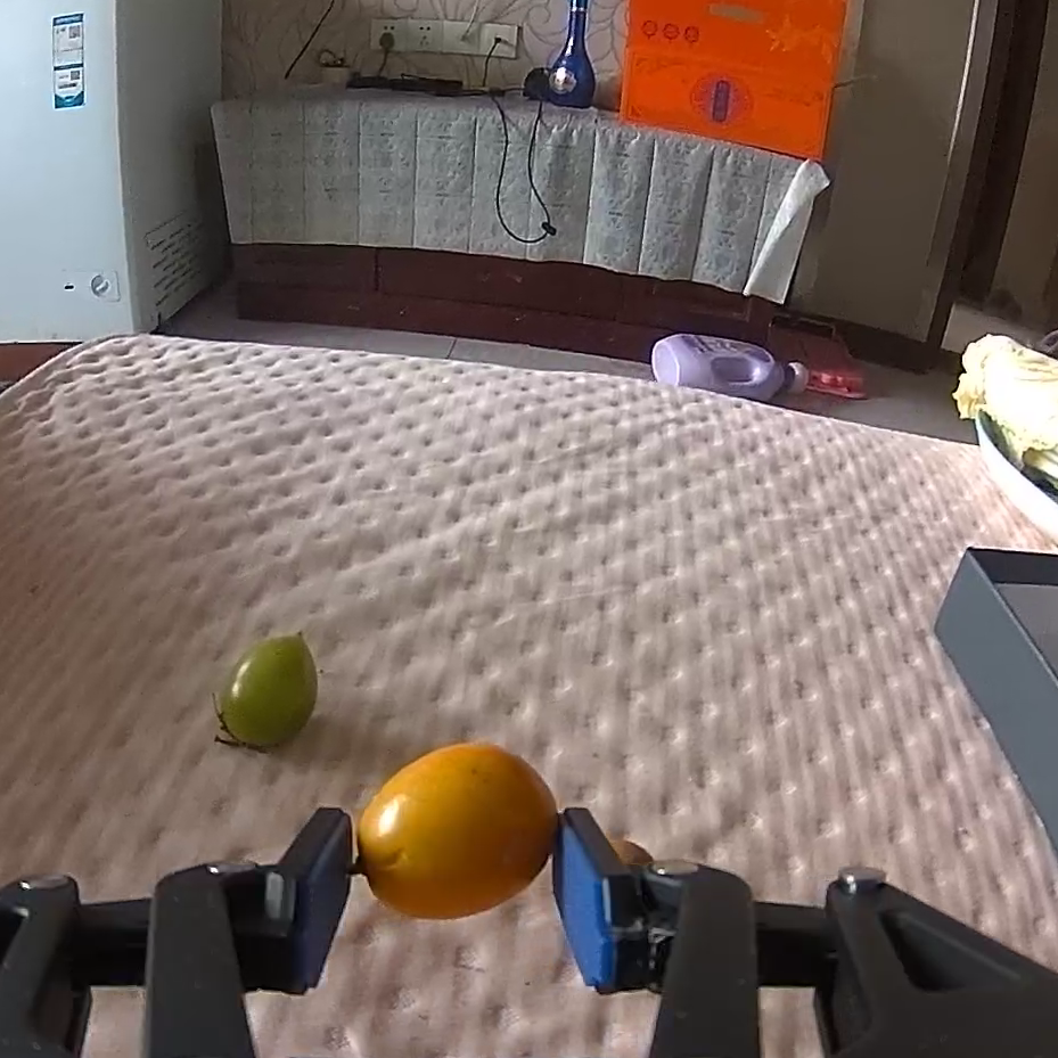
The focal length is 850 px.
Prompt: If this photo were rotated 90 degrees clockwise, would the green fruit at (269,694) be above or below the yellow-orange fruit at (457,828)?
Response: above

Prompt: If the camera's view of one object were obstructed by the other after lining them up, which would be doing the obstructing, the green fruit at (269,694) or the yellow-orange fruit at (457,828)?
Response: the yellow-orange fruit

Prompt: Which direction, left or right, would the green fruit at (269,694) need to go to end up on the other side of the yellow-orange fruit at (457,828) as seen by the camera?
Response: right

